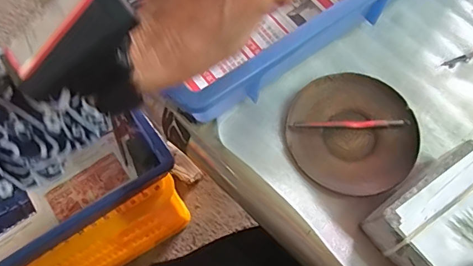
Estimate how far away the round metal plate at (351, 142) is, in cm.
37.1
